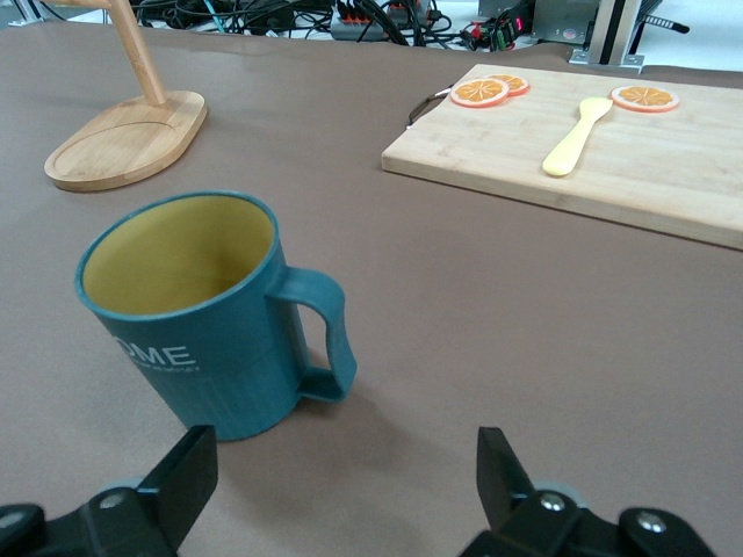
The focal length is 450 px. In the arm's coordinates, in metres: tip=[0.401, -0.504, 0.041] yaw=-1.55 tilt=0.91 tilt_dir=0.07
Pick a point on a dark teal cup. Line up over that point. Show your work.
Dark teal cup: pixel (189, 283)
Going straight down, the gripper lands at: (360, 505)
Offset right in the image ≈ -0.088 m
Offset up in the image ≈ 0.099 m
Image right, in the arm's axes = (cos(yaw), sin(yaw)) = (cos(-1.55), sin(-1.55)) = (0.021, -1.000)
Image up, in the arm's axes = (-sin(yaw), cos(yaw)) = (1.000, 0.021)
Move = offset right × image right + offset up × image up = -0.088 × (0.021, -1.000) + 0.099 × (1.000, 0.021) = (0.097, 0.090) m
Target = tip + move = (0.401, -0.504) + (0.097, 0.090) = (0.498, -0.414) m
Distance to move = √(0.097² + 0.090²) = 0.132 m
Lined up to begin with (within 0.02 m)? 0.132 ≥ 0.02, so no
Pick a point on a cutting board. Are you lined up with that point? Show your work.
Cutting board: pixel (664, 173)
Going straight down, the gripper lands at: (360, 505)
Offset right in the image ≈ 0.230 m
Offset up in the image ≈ 0.223 m
Image right, in the arm's axes = (cos(yaw), sin(yaw)) = (cos(-1.55), sin(-1.55)) = (0.021, -1.000)
Image up, in the arm's axes = (-sin(yaw), cos(yaw)) = (1.000, 0.021)
Move = offset right × image right + offset up × image up = 0.230 × (0.021, -1.000) + 0.223 × (1.000, 0.021) = (0.228, -0.225) m
Target = tip + move = (0.401, -0.504) + (0.228, -0.225) = (0.629, -0.729) m
Distance to move = √(0.228² + (-0.225)²) = 0.320 m
Lined up (within 0.02 m)? 0.320 ≥ 0.02, so no
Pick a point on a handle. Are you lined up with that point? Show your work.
Handle: pixel (305, 287)
Going straight down, the gripper lands at: (360, 505)
Offset right in the image ≈ -0.014 m
Offset up in the image ≈ 0.053 m
Image right, in the arm's axes = (cos(yaw), sin(yaw)) = (cos(-1.55), sin(-1.55)) = (0.021, -1.000)
Image up, in the arm's axes = (-sin(yaw), cos(yaw)) = (1.000, 0.021)
Move = offset right × image right + offset up × image up = -0.014 × (0.021, -1.000) + 0.053 × (1.000, 0.021) = (0.053, 0.015) m
Target = tip + move = (0.401, -0.504) + (0.053, 0.015) = (0.454, -0.489) m
Distance to move = √(0.053² + 0.015²) = 0.055 m
Lined up (within 0.02 m)? 0.055 ≥ 0.02, so no
